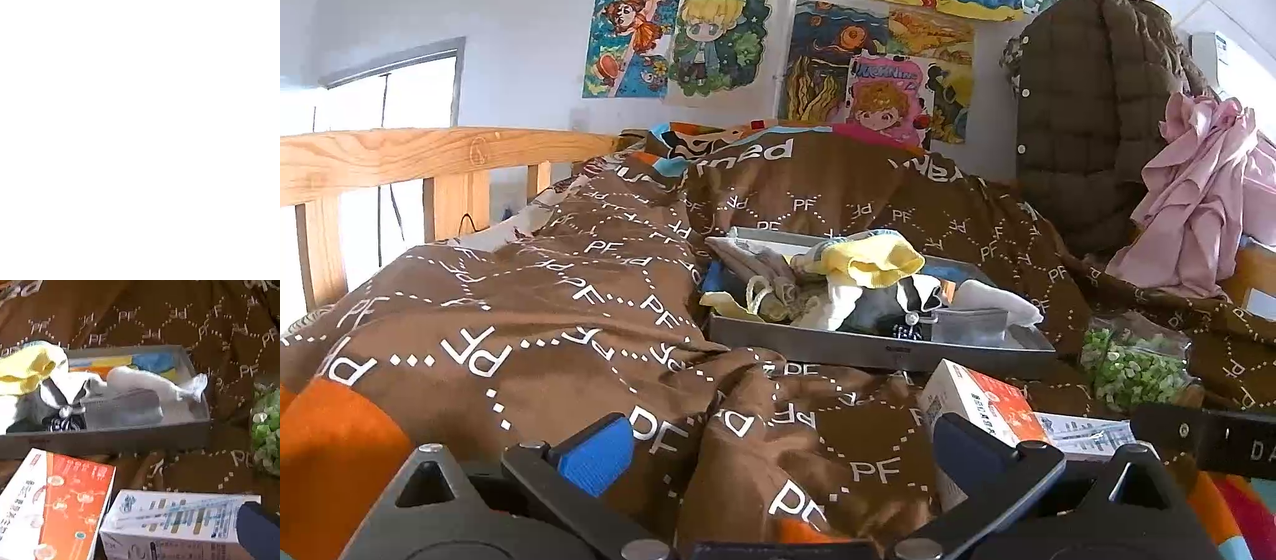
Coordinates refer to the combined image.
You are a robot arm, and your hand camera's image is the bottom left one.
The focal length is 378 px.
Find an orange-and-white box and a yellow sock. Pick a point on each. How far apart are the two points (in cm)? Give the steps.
Orange-and-white box: pixel (56, 518), depth ≈ 25.8 cm
Yellow sock: pixel (16, 372), depth ≈ 41.7 cm
Offset in the image plane ≈ 14.0 cm
Depth offset = 41.7 - 25.8 = 15.9 cm
Straight-line distance = sqrt(offset in the image plane^2 + depth offset^2) = sqrt(14.0^2 + 15.9^2) = 21.2 cm
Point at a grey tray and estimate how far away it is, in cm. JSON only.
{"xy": [72, 441], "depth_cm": 40.8}
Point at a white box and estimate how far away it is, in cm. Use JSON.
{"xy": [173, 528], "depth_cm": 25.5}
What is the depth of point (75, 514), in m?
0.26
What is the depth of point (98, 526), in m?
0.26
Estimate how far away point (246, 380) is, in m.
0.54
